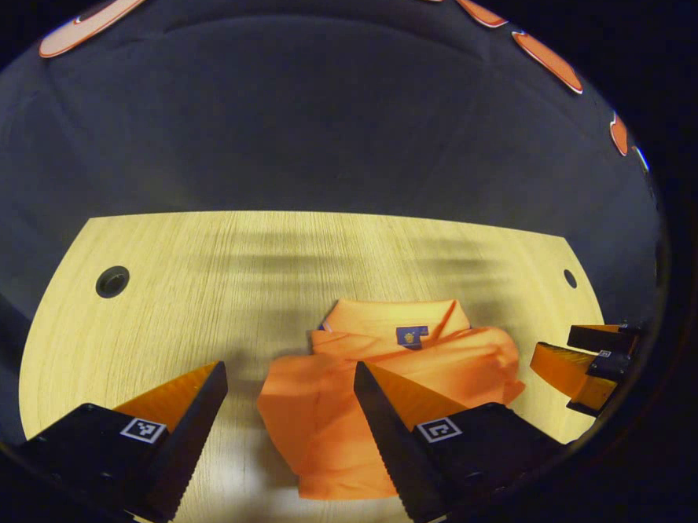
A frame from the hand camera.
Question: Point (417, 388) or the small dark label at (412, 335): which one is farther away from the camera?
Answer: small dark label at (412, 335)

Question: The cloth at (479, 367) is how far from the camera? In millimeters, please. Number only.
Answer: 229

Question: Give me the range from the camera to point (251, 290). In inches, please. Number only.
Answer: 10.3

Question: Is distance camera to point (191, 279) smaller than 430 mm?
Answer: Yep

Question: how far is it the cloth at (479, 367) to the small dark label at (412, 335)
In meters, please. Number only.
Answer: 0.093

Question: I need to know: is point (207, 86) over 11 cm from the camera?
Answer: Yep

